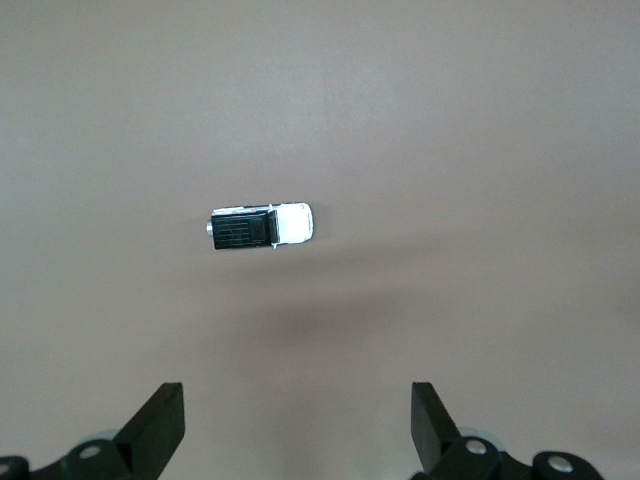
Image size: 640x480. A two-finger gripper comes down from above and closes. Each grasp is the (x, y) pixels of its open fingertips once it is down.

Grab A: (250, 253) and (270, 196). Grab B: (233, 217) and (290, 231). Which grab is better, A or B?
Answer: A

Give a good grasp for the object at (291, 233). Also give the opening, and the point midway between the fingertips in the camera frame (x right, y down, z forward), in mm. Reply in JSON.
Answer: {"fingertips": [[258, 198], [264, 250]], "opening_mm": 68, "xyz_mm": [-78, -25, 496]}

